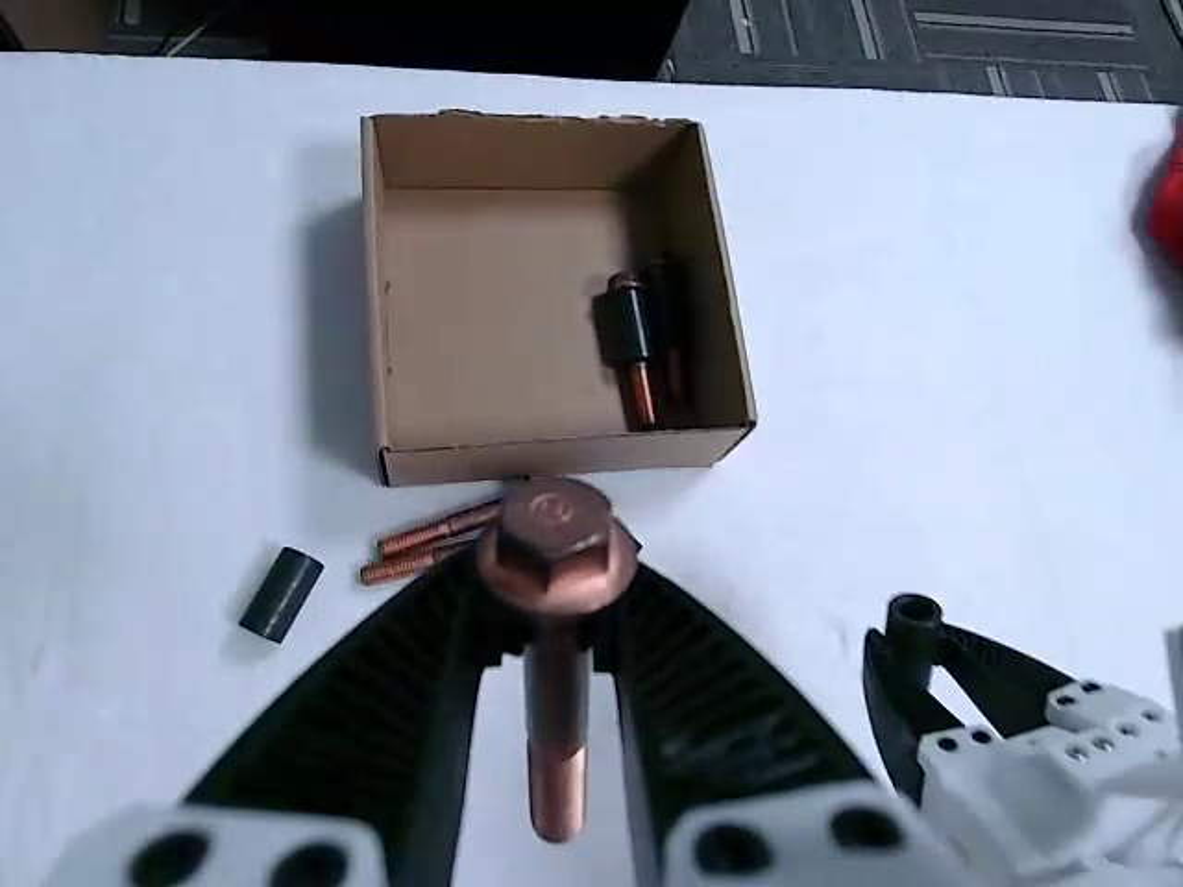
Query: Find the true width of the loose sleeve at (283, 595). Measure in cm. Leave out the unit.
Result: 1.9
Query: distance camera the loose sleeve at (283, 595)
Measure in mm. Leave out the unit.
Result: 324
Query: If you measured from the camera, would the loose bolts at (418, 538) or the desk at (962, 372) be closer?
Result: loose bolts
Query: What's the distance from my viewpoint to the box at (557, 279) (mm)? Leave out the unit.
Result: 412
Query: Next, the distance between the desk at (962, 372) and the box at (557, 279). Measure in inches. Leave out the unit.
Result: 8.5
